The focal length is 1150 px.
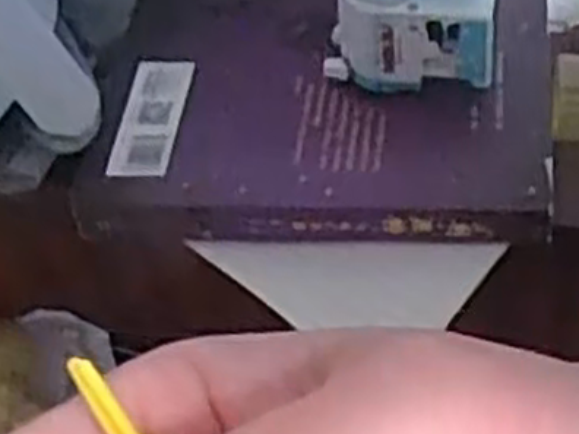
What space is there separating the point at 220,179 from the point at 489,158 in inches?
5.33

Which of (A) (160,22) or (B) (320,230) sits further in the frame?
(A) (160,22)

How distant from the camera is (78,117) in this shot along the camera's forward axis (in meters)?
0.60

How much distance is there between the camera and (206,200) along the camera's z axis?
572mm

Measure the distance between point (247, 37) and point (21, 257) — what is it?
0.19 m

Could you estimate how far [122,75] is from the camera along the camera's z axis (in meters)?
0.65

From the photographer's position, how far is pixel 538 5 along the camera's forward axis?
2.111 ft

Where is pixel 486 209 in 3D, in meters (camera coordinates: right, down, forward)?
(0.096, -0.004, 0.556)

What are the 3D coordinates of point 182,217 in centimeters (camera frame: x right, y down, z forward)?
(-5.3, 0.0, 58.2)

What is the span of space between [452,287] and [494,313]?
0.084 feet

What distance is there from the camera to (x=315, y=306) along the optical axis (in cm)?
58.1

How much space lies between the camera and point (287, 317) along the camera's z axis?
581 mm

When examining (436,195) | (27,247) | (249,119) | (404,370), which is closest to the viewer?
(404,370)

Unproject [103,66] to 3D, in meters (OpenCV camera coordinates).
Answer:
(-0.102, -0.083, 0.652)

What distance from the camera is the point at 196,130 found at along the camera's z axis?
0.61 m

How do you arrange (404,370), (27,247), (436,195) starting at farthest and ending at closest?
(27,247)
(436,195)
(404,370)

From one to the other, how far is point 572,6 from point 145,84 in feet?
0.80

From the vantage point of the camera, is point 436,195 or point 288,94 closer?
point 436,195

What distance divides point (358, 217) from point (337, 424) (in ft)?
1.40

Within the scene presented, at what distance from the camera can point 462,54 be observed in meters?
0.58

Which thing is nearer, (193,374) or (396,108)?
(193,374)

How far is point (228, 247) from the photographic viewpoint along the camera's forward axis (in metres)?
0.59

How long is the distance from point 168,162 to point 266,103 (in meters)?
0.07
